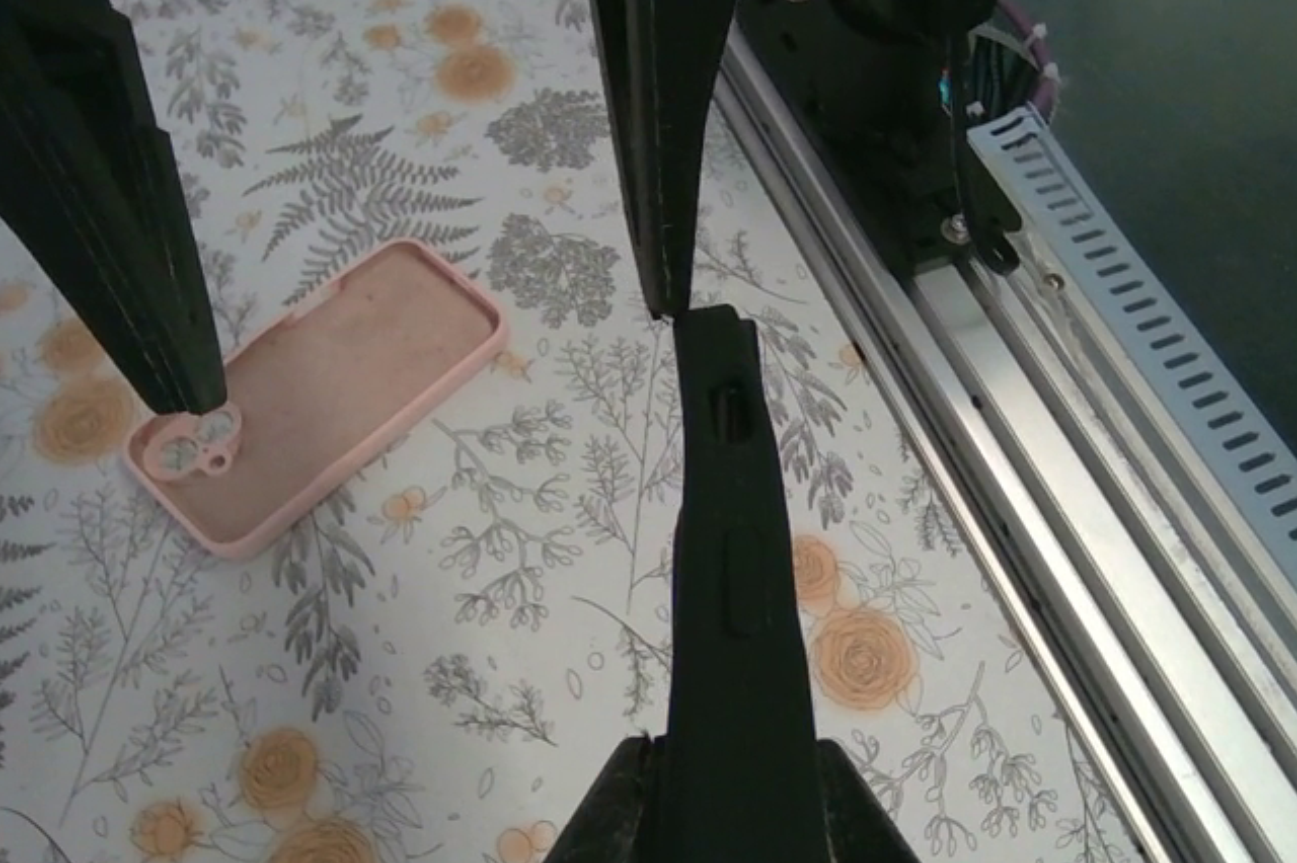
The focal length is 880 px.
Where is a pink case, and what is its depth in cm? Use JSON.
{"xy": [347, 369], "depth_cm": 37.2}
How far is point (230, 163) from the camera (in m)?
0.424
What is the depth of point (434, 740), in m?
0.311
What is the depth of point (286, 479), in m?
0.350
